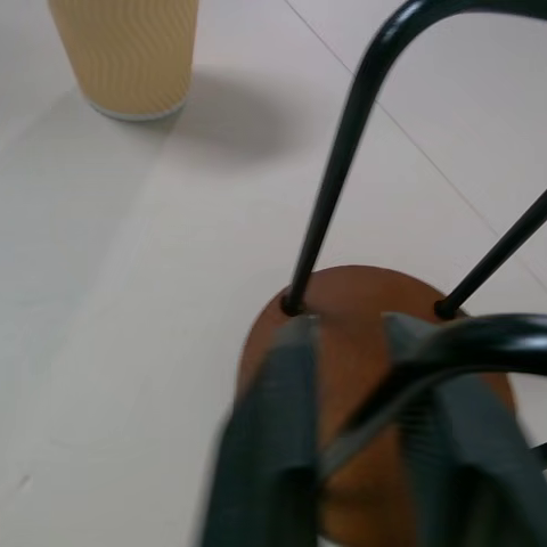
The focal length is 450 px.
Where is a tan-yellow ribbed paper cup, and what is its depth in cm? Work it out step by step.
Location: (128, 46)
Edges: (70, 60), (192, 60)
Apparent size = 192 - 70 = 122 px
True size ≈ 5.6 cm
Depth = focal length * true size / apparent size = 450 * 5.6 / 122 = 20.7 cm
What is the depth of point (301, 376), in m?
0.071
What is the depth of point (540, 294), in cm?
21.8
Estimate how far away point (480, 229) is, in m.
0.235
